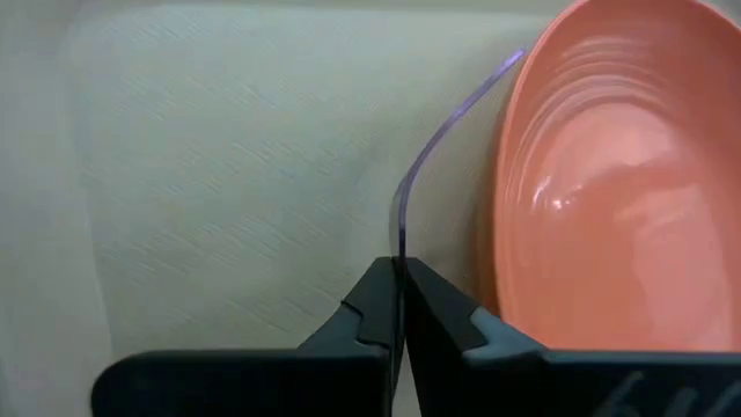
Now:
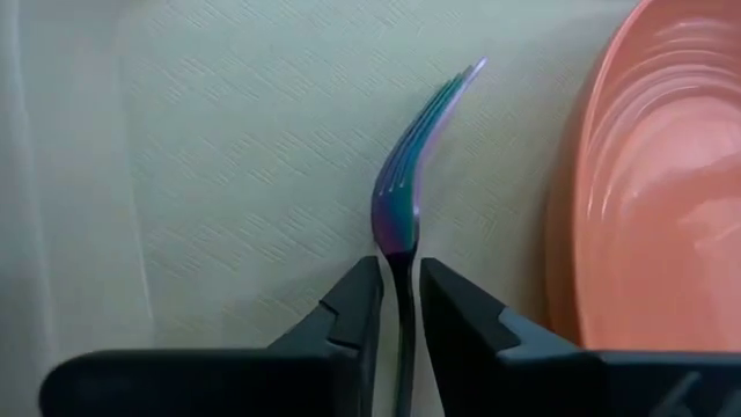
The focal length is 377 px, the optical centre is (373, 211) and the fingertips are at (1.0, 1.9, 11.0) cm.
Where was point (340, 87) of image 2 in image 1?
[286, 99]
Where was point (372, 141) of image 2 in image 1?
[320, 151]
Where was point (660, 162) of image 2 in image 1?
[584, 163]
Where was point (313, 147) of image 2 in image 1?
[262, 157]
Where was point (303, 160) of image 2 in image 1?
[252, 169]
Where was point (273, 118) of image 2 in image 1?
[221, 130]
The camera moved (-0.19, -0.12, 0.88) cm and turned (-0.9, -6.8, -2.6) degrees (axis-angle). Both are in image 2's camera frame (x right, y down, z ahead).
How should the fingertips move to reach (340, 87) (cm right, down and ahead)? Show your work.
In image 1: (286, 99)
Lens distortion: small
Corrected for the turn = (286, 99) rotated by (0.9, 6.8, 2.6) degrees = (337, 92)
Disparity in y = 92 - 87 = 5 px, too small to triangulate
Depth by eye ≈ 11.9 cm
Right of the camera = (x - centre x) × depth / focal length = (340 - 373) × 11.9 / 377 = -1.0 cm
Down from the camera = (y - centre y) × depth / focal length = (87 - 211) × 11.9 / 377 = -3.9 cm
Offset = (right, down, depth) - fingertips = (-1.0, -3.9, 11.9) - (1.0, 1.9, 11.0) = (-2.0, -5.8, 0.9) cm
If I closed now, would that point be between the fingertips? no
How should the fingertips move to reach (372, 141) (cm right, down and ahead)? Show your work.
In image 1: (320, 151)
Lens distortion: small
Corrected for the turn = (320, 151) rotated by (0.9, 6.8, 2.6) degrees = (368, 144)
Disparity in x = 368 - 372 = -4 px, too small to triangulate
Depth by eye ≈ 12.0 cm
Right of the camera = (x - centre x) × depth / focal length = (372 - 373) × 12.0 / 377 = 0.0 cm
Down from the camera = (y - centre y) × depth / focal length = (141 - 211) × 12.0 / 377 = -2.2 cm
Offset = (right, down, depth) - fingertips = (0.0, -2.2, 12.0) - (1.0, 1.9, 11.0) = (-1.0, -4.1, 1.0) cm
If I closed now, would that point be between the fingertips? no
